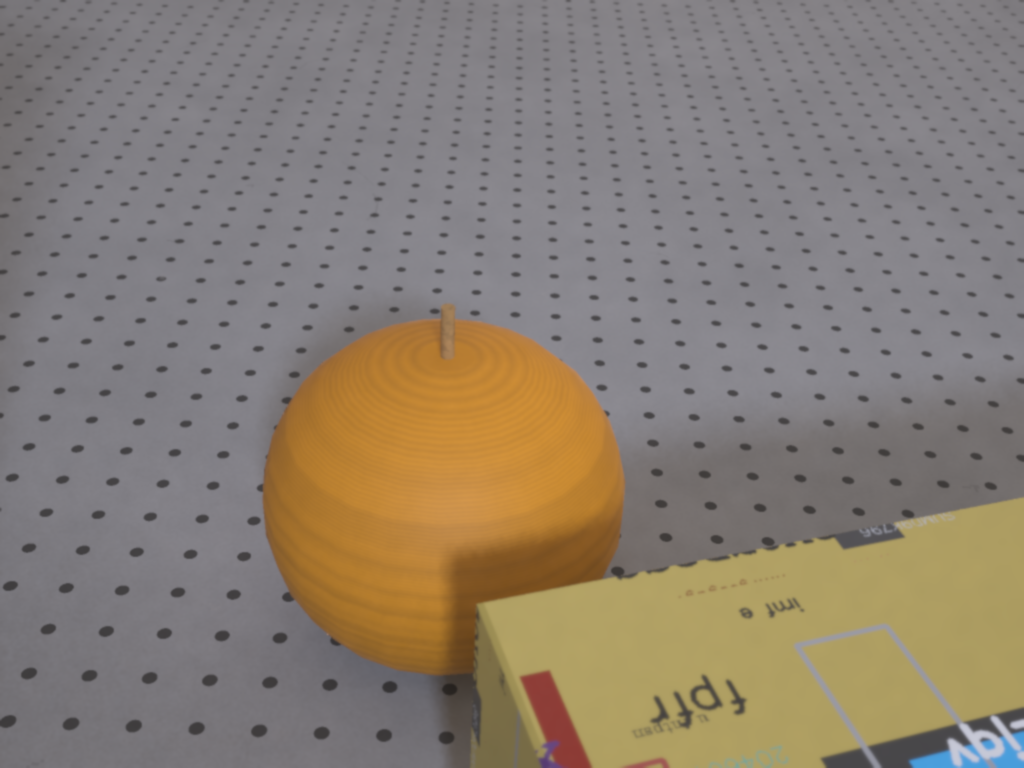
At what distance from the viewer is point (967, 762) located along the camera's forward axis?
148 millimetres

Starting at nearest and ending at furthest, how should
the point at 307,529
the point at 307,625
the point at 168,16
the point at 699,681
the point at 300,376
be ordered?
the point at 699,681 → the point at 307,529 → the point at 307,625 → the point at 300,376 → the point at 168,16

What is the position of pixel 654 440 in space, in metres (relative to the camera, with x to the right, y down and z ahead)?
(0.036, 0.014, 0.306)

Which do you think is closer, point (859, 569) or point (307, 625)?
point (859, 569)

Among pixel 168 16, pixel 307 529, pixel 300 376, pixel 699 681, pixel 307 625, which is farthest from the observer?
pixel 168 16

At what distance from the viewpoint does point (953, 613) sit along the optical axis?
169mm

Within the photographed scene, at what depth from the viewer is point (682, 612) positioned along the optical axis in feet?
0.547

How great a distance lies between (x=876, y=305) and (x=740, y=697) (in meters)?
0.233

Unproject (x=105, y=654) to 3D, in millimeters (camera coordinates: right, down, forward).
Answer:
(-80, 53, 241)

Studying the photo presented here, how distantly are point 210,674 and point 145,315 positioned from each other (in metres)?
0.137

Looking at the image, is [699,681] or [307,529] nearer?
[699,681]

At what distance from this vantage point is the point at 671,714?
0.152 m

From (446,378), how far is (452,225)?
0.621 ft

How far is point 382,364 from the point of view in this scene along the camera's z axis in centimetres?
21.7

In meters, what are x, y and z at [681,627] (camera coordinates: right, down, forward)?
(0.023, 0.033, 0.165)

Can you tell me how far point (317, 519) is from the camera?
208 mm

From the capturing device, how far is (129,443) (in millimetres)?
295

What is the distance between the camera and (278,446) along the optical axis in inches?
8.71

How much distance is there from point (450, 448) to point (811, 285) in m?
0.201

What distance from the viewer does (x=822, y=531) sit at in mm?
280

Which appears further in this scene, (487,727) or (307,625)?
(307,625)

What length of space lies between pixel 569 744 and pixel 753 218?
28.9 centimetres

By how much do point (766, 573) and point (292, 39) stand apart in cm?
41.9
